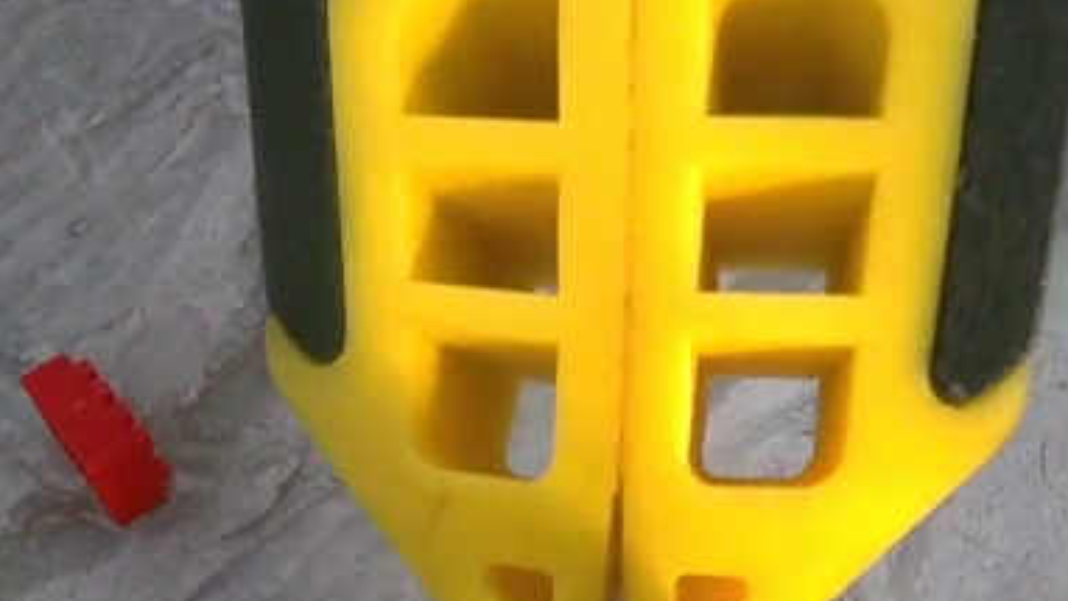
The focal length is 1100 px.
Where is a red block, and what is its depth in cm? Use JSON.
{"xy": [85, 417], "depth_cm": 37.9}
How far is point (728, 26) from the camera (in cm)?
7.0
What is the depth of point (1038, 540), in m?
0.332
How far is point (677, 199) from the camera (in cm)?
6.8
